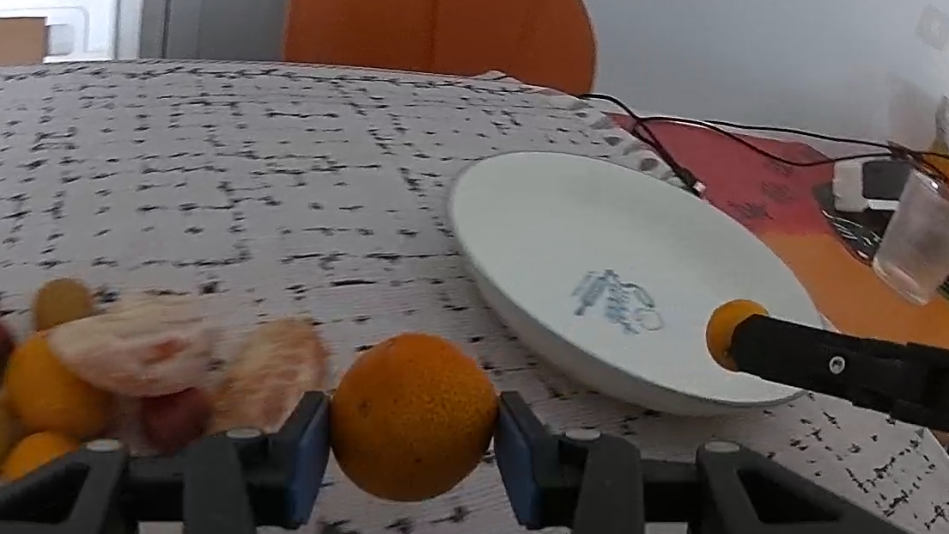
the small orange at (414, 408) real width: 3.5 centimeters
closer: the plastic cup at (934, 225) or the small orange at (414, 408): The small orange
range to the white plate at (605, 267): 34.3 centimeters
Distance (the plastic cup at (934, 225), the white plate at (605, 267)): 35.2 centimeters
d(the small orange at (414, 408), the small yellow fruit at (61, 303)): 15.0 centimeters
